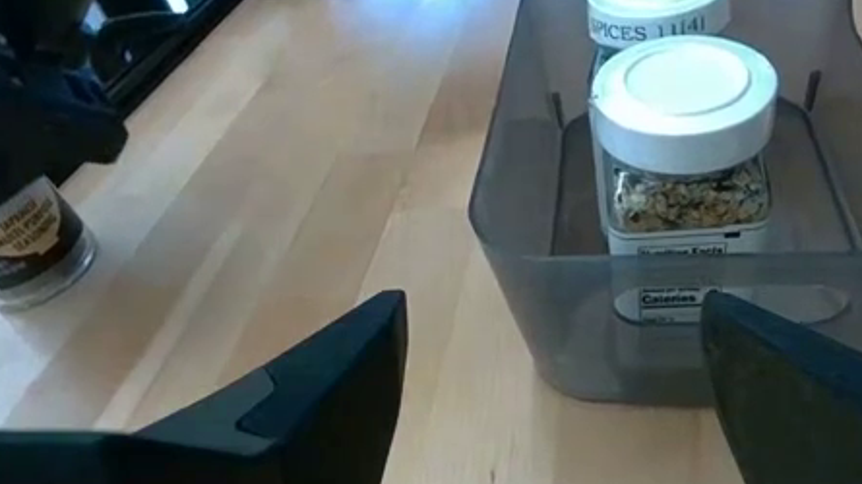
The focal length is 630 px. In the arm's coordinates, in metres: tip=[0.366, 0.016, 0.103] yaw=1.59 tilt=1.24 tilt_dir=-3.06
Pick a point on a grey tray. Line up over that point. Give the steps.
Grey tray: at (514, 227)
Where the gripper would land: below the picture
Offset right in the picture: about -0.010 m
Offset up in the picture: about 0.095 m
Picture right, in the arm's axes = (cos(yaw), sin(yaw)) = (cos(1.59), sin(1.59)) = (-0.019, 1.000)
Picture up, in the arm's axes = (-sin(yaw), cos(yaw)) = (-1.000, -0.019)
Move = offset right * picture right + offset up * picture up = -0.010 * (-0.019, 1.000) + 0.095 * (-1.000, -0.019) = (-0.095, -0.012) m
Goal = tip + move = (0.366, 0.016) + (-0.095, -0.012) = (0.271, 0.004) m
Length of the move = sqrt((-0.095)^2 + (-0.012)^2) = 0.096 m
Lined up to begin with (within 0.02 m)? 0.096 >= 0.02, so no
